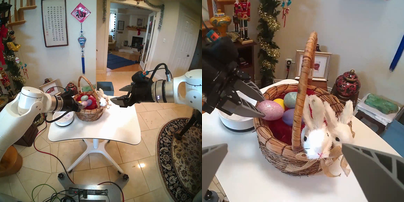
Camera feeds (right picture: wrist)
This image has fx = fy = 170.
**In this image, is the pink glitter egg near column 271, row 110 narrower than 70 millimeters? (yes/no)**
Yes.

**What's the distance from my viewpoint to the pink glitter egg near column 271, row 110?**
13 inches from the camera.

